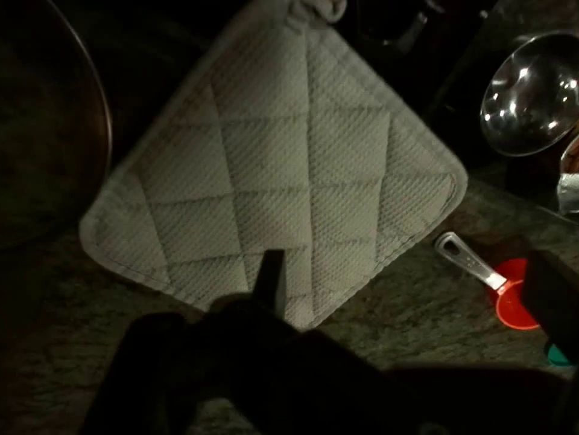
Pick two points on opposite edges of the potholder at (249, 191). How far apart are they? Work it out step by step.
True size ≈ 20.9 cm
Edge pixels: (139, 282), (383, 82)
Apparent size = √((383 - 139)² + (282 - 82)²) = 315 px
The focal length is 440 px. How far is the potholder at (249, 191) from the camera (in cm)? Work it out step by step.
Depth = focal length × true size / apparent size = 440 × 20.9 / 315 = 29.2 cm
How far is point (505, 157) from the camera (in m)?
0.469
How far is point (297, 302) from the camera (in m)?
0.348
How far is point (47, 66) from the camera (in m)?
0.221
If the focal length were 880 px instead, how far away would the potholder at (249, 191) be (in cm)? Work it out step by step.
Depth = focal length × true size / apparent size = 880 × 20.9 / 315 = 58.4 cm
